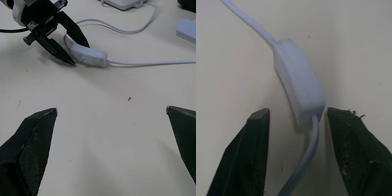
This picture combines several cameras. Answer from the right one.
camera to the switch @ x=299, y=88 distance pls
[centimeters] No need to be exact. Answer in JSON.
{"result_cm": 9}
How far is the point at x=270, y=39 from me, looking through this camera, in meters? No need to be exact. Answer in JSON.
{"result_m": 0.13}
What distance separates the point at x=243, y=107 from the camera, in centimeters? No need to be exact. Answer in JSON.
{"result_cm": 11}
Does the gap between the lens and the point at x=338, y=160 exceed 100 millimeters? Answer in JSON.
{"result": false}
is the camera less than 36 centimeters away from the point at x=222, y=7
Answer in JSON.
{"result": true}
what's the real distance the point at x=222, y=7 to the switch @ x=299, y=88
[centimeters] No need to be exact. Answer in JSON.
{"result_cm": 14}
